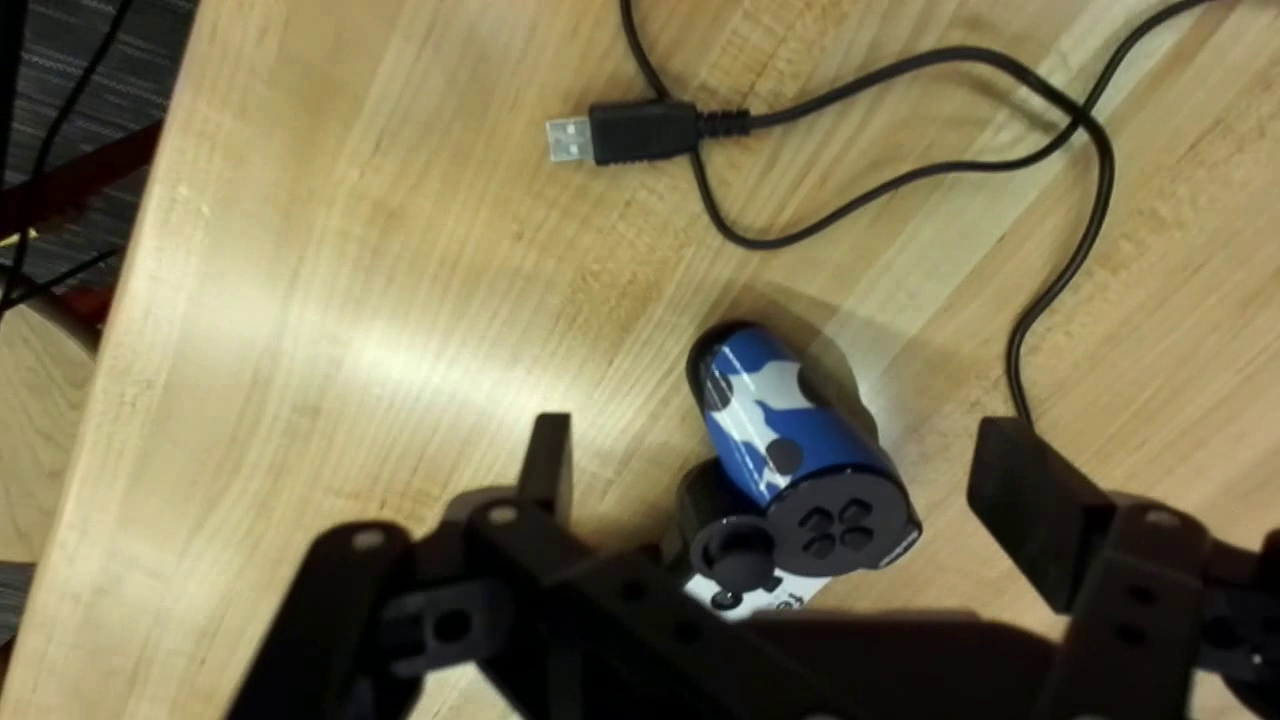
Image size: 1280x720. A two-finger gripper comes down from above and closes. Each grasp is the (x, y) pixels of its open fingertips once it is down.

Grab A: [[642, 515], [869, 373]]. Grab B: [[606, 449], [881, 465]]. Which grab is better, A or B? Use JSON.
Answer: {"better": "A", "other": "finger_hits_object"}

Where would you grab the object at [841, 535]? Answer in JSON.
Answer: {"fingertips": [[666, 534], [894, 397]]}

